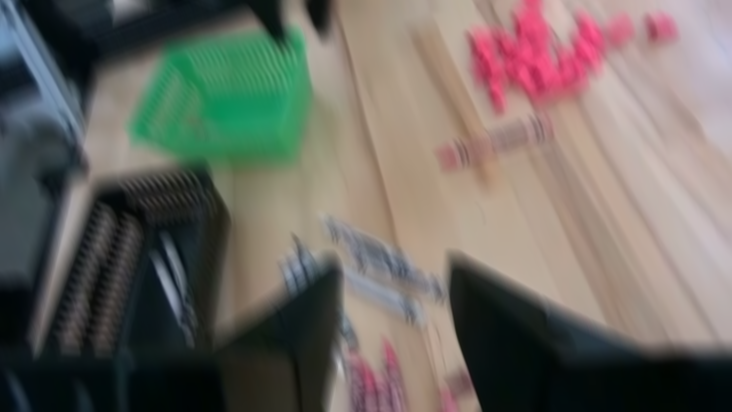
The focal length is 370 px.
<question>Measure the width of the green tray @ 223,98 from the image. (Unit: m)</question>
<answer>It's about 0.158m across.</answer>
